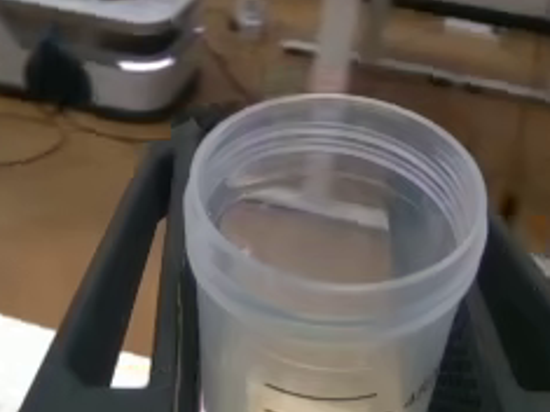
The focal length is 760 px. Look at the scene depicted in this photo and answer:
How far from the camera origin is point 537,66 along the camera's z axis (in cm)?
272.2

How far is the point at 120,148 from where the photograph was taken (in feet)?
6.253

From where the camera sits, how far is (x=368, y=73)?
2.490m

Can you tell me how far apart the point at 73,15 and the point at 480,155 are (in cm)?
114.5

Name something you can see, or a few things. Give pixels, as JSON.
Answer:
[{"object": "yellow tube", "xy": [331, 340]}]

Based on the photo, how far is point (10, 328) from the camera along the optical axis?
365 mm

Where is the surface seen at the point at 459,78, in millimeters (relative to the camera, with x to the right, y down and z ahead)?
(607, -422, 2529)

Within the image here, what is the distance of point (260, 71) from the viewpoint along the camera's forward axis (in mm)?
2411

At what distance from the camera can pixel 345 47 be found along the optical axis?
1.498 metres

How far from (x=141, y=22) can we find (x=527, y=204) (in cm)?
106.2

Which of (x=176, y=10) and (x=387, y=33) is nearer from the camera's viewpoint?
(x=176, y=10)

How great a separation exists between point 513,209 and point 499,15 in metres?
1.517

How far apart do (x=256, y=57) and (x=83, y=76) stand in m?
0.708

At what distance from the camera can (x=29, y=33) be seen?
1968mm

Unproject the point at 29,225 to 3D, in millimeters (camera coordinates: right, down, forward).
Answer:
(-523, 42, 1593)

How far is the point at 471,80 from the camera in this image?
2.519m
